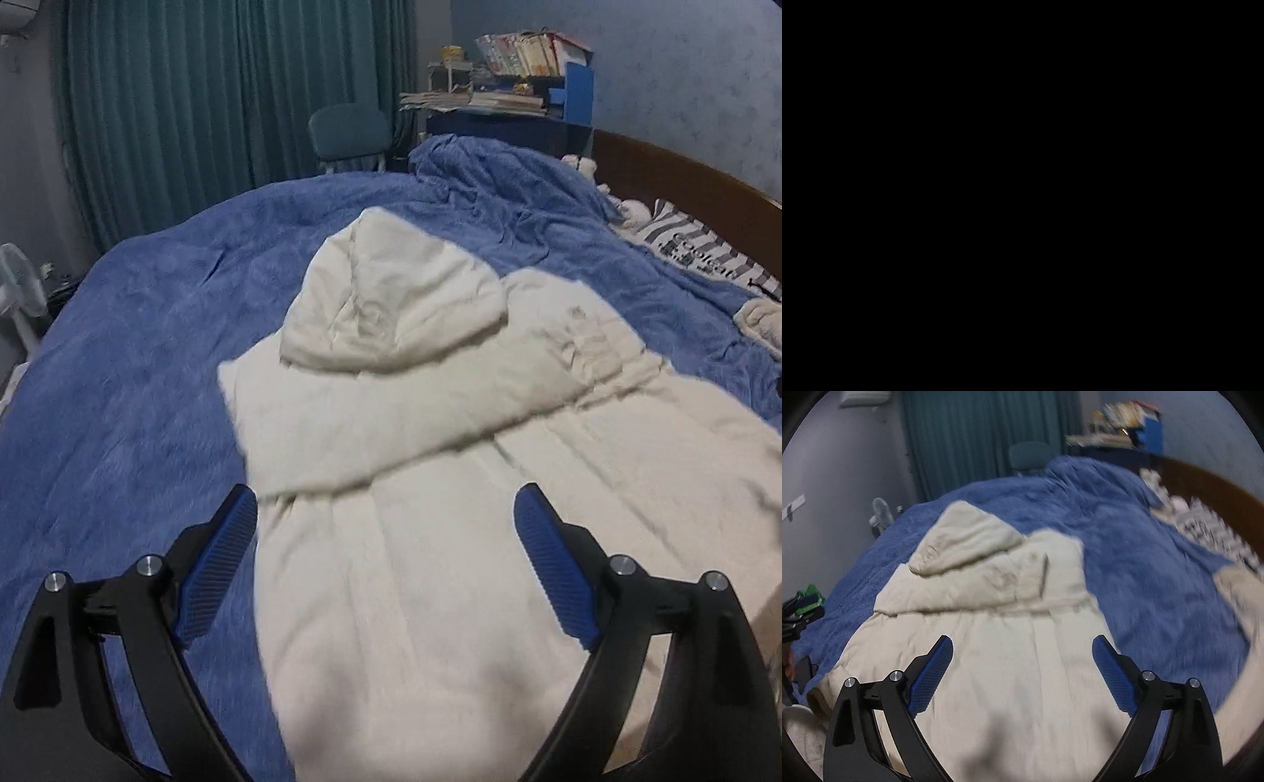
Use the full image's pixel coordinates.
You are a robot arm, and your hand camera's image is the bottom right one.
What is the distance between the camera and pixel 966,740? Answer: about 13.2 centimeters
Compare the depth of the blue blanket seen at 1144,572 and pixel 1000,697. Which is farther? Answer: the blue blanket seen at 1144,572
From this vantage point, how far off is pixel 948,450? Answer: about 177.6 centimeters
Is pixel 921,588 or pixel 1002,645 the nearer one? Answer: pixel 1002,645
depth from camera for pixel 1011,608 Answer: about 34.8 centimeters
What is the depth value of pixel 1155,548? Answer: about 39.7 centimeters
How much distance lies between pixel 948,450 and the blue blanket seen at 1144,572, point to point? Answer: about 258.2 centimeters
